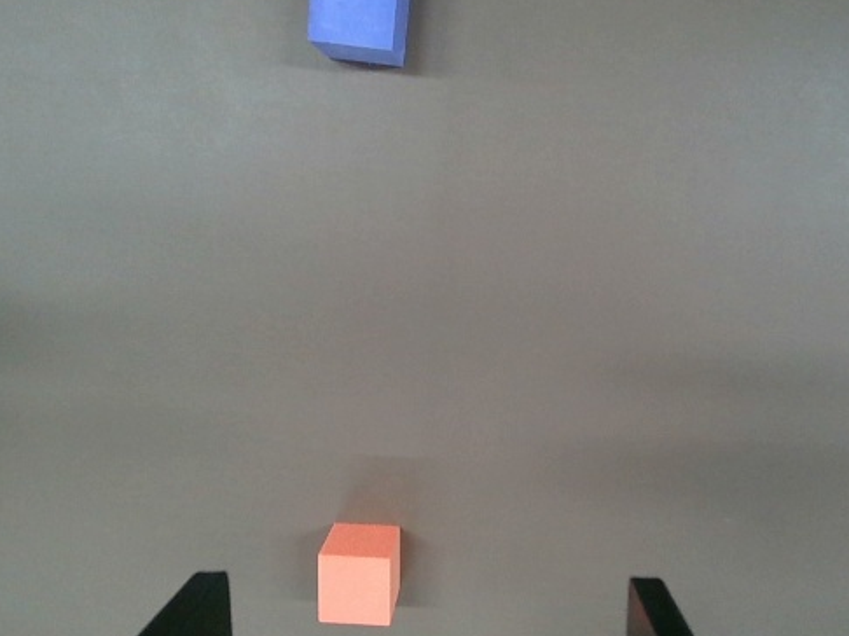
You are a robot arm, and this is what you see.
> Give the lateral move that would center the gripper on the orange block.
Left 3.3 in
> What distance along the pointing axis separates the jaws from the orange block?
15.2 in
